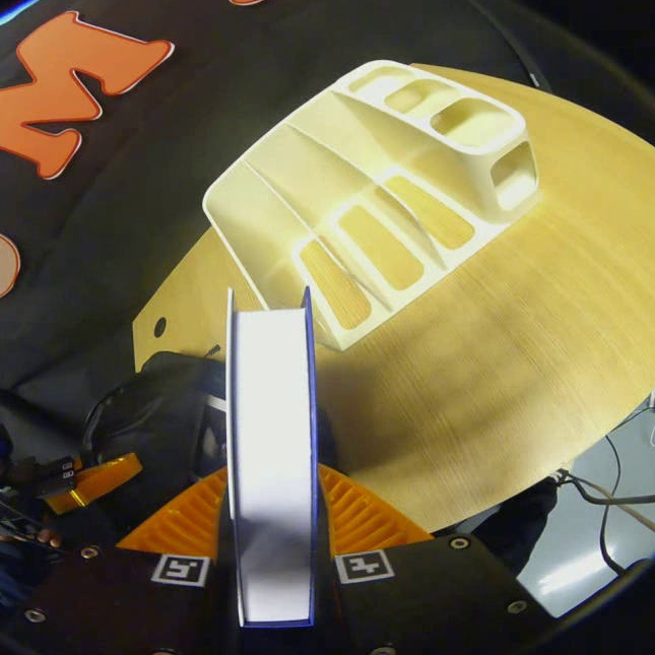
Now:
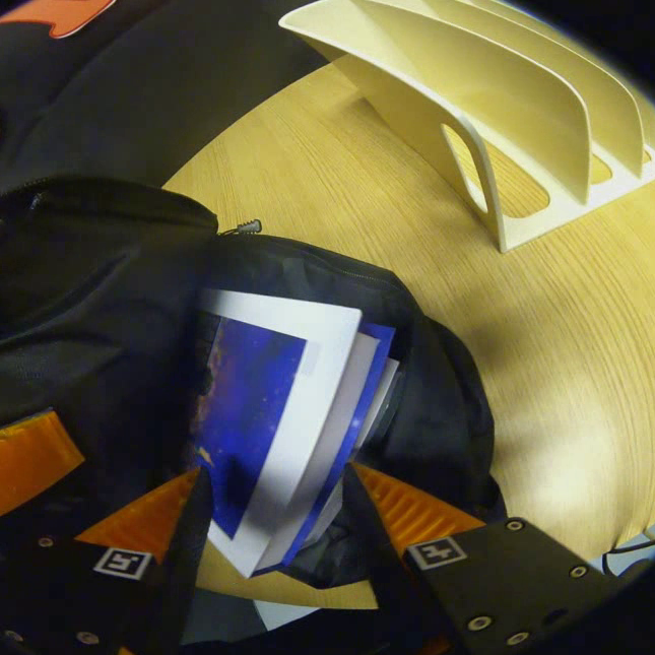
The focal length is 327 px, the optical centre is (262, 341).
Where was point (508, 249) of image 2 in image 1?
[344, 350]
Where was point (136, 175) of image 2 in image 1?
[130, 289]
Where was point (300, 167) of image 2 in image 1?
[240, 296]
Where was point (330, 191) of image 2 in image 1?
hidden
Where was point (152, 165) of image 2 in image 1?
[142, 281]
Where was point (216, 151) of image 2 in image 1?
[187, 271]
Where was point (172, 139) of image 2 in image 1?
[153, 262]
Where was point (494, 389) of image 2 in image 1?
[340, 430]
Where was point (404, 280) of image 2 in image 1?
hidden
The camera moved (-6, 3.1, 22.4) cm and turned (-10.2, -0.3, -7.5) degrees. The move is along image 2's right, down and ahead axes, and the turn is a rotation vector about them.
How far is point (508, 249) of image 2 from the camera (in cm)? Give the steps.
Same point in image 1: (344, 350)
Lens distortion: too large to triangulate
Depth ≈ 16.6 cm
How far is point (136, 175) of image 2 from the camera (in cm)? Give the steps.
Same point in image 1: (130, 289)
Lens distortion: too large to triangulate
Depth ≈ 51.5 cm
